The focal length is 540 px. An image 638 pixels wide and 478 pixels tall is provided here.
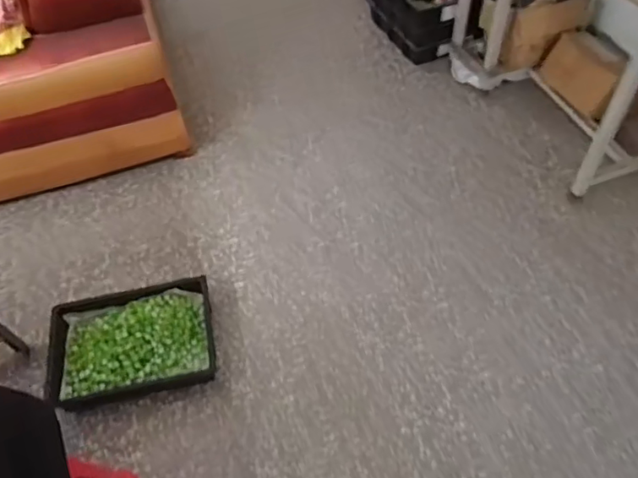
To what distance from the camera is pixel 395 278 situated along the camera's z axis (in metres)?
1.579

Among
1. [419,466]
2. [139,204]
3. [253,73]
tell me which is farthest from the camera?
[253,73]

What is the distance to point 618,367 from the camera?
4.355 ft

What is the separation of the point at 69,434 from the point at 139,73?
99.7 cm

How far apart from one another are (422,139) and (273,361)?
2.957 feet

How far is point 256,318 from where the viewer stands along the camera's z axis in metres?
1.523

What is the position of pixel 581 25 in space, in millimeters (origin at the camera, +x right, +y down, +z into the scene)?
(785, -638, 1638)

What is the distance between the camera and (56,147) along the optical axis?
1.708 metres

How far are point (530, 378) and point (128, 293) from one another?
3.628 feet

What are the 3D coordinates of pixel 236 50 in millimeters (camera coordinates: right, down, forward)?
(-336, -765, 2197)

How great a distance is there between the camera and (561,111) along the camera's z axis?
68.27 inches

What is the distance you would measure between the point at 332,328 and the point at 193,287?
1.334 ft

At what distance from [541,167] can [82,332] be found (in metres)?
1.420

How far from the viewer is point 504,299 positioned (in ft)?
4.855

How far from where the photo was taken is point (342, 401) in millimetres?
1383

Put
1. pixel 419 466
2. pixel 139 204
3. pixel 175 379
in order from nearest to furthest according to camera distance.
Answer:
pixel 419 466 < pixel 175 379 < pixel 139 204

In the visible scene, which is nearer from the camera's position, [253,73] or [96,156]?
[96,156]

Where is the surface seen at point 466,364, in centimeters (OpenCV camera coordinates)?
(38.0, 32.3, 140.7)

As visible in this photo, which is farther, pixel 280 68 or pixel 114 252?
pixel 280 68

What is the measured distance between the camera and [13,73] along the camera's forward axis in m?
1.452

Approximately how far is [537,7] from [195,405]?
4.845 feet

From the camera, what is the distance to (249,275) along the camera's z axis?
1.607 m

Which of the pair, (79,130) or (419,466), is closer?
(419,466)
